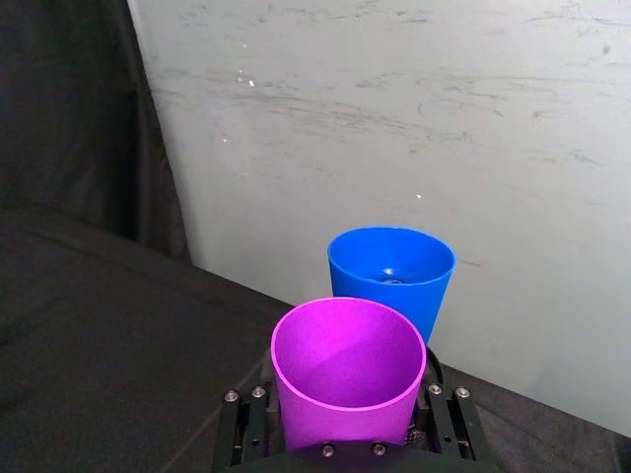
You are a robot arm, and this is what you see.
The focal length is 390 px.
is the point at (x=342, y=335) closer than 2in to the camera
nope

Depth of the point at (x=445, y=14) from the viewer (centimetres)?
Roughly 46.4cm.

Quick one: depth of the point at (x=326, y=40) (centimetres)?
Estimated at 56.3cm.

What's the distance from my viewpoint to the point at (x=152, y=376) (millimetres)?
Maybe 349mm.

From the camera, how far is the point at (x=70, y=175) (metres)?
The camera is 0.717m from the point at (x=70, y=175).

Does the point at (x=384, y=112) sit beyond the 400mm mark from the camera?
yep

